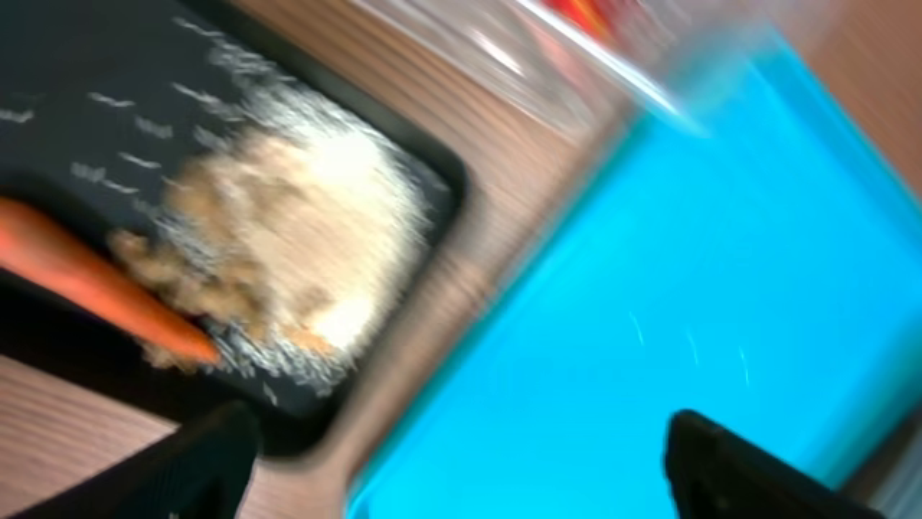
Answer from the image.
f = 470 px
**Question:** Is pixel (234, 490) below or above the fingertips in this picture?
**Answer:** Pixel (234, 490) appears below the fingertips in the picture.

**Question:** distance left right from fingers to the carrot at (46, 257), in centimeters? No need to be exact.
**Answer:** 19 cm left, more or less.

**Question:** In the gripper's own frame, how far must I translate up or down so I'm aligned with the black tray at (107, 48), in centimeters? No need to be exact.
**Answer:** Shift 7 cm up.

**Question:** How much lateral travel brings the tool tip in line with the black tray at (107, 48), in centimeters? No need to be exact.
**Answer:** Close to 17 cm left.

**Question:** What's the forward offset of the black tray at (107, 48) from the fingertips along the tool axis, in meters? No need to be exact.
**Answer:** That'd be 0.17 m.

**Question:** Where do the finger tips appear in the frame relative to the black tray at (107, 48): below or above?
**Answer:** The finger tips appear below the black tray at (107, 48) in the frame.

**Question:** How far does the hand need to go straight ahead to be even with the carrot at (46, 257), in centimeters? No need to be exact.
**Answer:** 12 cm.

